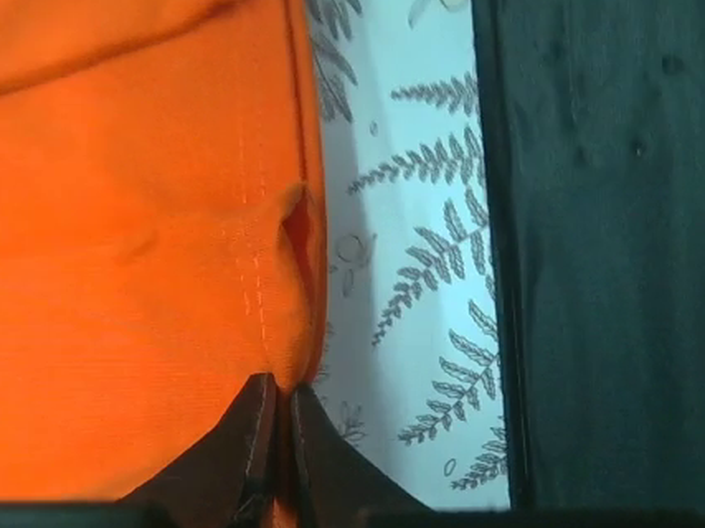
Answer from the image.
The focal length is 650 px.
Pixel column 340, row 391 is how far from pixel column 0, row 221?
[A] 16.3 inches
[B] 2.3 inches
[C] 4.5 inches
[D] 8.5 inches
[C] 4.5 inches
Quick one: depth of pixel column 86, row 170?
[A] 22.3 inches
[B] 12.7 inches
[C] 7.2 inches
[C] 7.2 inches
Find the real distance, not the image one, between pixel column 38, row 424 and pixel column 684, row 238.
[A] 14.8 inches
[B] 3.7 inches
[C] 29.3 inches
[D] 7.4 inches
[D] 7.4 inches
